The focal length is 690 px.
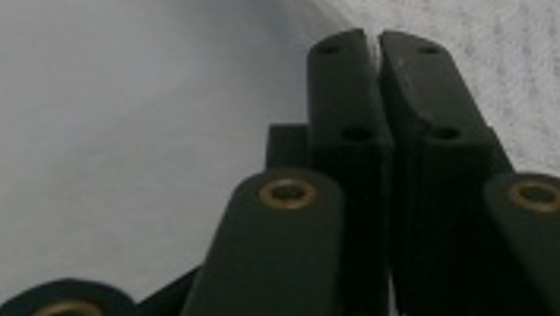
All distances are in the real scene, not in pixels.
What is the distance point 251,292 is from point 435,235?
30 mm

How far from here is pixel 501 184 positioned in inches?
3.03

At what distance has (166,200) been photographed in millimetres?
117

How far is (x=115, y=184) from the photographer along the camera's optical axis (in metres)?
0.118

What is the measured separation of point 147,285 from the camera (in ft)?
0.365

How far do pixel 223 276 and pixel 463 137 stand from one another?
0.034 m

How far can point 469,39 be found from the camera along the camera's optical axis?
0.129m

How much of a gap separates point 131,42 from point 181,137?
0.071 ft

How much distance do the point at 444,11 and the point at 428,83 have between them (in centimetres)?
4.5

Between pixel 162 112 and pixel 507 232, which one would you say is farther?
pixel 162 112

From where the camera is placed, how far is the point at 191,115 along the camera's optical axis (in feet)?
0.405

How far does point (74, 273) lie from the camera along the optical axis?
0.112 metres

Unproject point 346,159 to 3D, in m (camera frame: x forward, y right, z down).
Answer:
(0.082, 0.008, 0.000)

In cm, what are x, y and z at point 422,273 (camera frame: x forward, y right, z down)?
(8.5, 1.8, 1.4)

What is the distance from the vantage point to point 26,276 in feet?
0.365

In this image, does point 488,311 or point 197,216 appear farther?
point 197,216

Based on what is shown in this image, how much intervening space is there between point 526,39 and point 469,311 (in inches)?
2.69

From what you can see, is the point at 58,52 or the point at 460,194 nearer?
the point at 460,194

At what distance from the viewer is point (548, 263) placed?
6.5 cm

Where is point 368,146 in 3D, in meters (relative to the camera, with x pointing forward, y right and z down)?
(0.081, 0.011, -0.001)

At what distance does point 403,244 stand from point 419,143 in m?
0.014
